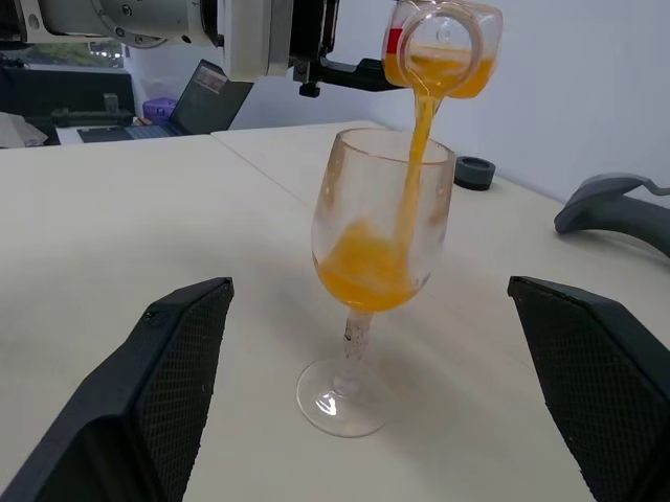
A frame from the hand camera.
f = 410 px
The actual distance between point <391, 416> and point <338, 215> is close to 145 mm.
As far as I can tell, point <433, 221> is 206 mm from the camera.
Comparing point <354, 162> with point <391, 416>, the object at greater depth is point <391, 416>.
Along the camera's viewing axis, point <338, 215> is 207 mm out.
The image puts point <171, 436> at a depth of 66 mm.
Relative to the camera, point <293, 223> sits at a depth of 474 mm.
